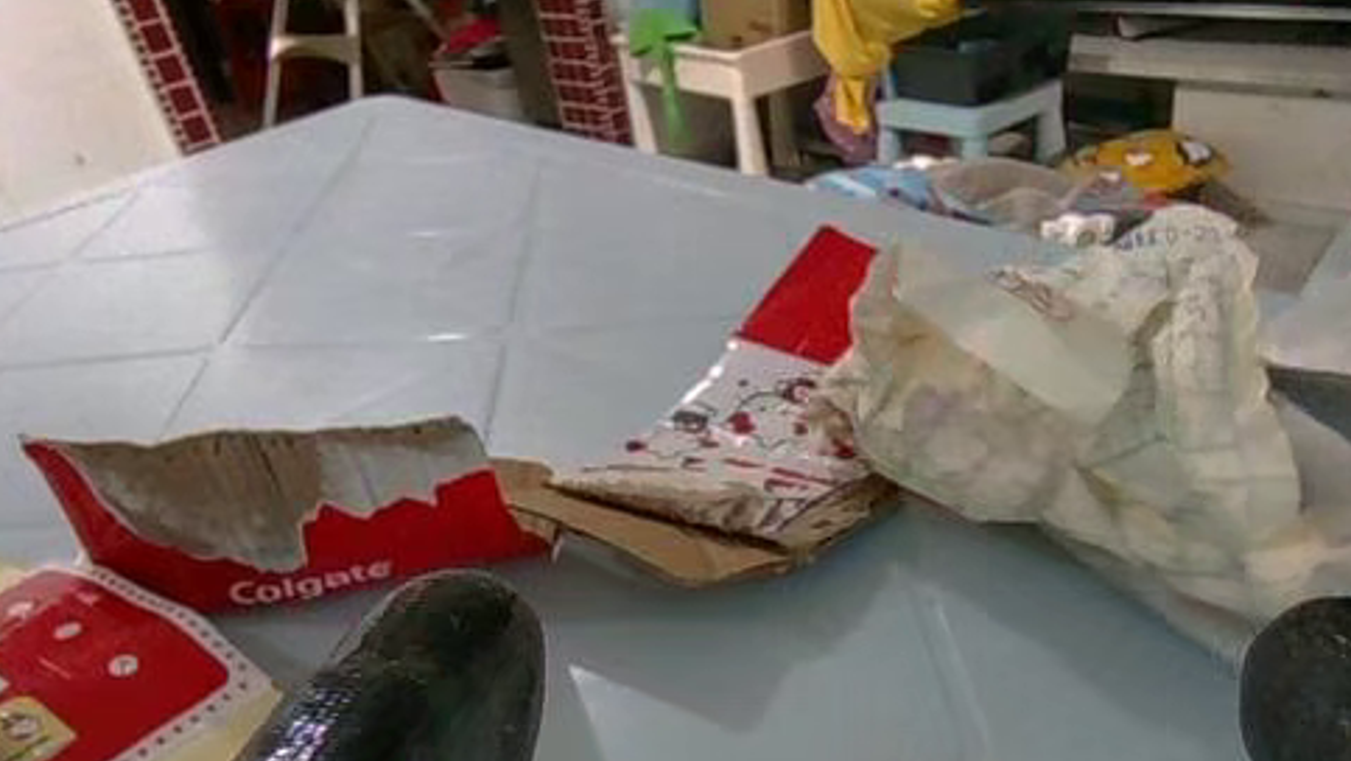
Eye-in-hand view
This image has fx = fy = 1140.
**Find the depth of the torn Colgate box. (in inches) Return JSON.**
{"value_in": 10.6}

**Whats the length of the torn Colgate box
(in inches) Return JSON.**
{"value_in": 4.3}

